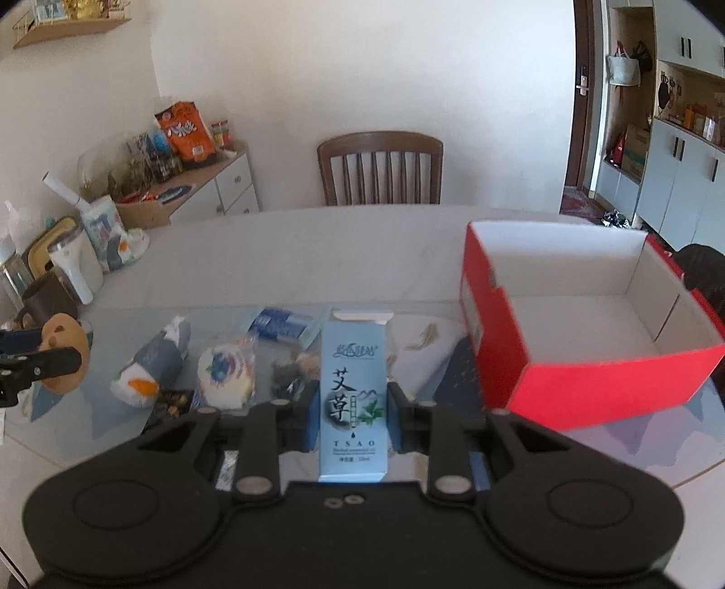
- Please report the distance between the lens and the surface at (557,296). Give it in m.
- Around 0.405 metres
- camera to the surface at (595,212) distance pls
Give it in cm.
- Around 225.2 centimetres
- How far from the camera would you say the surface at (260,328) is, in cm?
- Around 39.6 centimetres
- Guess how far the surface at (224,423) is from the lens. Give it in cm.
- Around 8.7 centimetres
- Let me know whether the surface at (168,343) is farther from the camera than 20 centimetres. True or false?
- True
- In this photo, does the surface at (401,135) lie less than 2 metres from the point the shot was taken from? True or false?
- True
